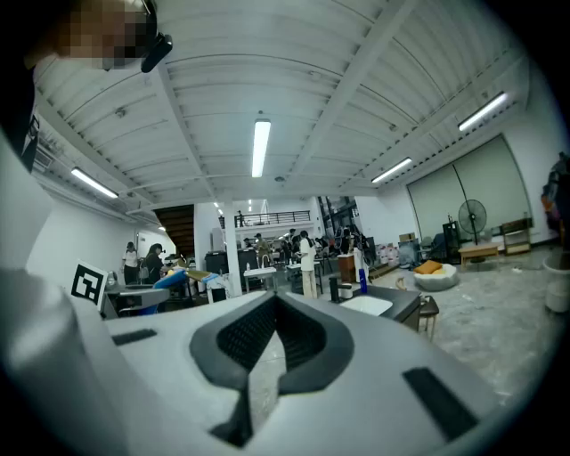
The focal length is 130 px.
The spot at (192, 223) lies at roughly 3.72 meters from the camera.
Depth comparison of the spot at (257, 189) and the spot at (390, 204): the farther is the spot at (390, 204).
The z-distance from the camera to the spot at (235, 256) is 3.02 meters.
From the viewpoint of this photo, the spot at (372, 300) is 0.73 meters away.
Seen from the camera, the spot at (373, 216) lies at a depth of 4.85 meters.
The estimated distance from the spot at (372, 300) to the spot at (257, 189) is 3.33 meters.
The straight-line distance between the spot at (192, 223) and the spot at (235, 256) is 1.93 meters.
